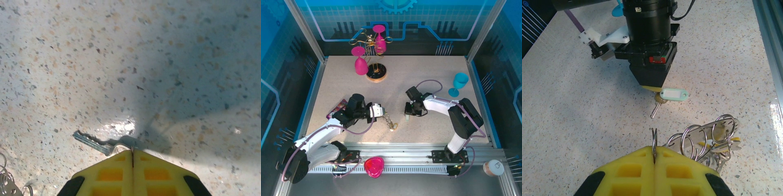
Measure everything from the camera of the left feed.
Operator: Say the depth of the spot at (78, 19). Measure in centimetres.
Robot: about 9.0 cm
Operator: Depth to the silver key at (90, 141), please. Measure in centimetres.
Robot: about 11.5 cm
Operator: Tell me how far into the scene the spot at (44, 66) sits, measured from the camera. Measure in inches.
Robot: about 4.2 in
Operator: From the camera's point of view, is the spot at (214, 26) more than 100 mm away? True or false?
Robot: false
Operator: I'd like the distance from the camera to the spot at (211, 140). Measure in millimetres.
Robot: about 86 mm
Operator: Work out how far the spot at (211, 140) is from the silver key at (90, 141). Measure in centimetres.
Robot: about 7.9 cm
